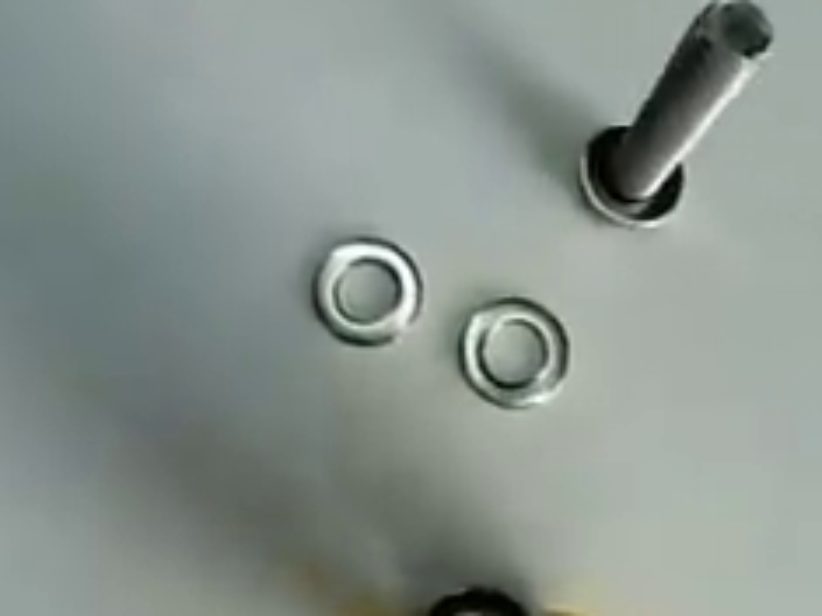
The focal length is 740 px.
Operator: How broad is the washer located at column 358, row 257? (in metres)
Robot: 0.018 metres
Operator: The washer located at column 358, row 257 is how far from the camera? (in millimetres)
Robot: 128 millimetres
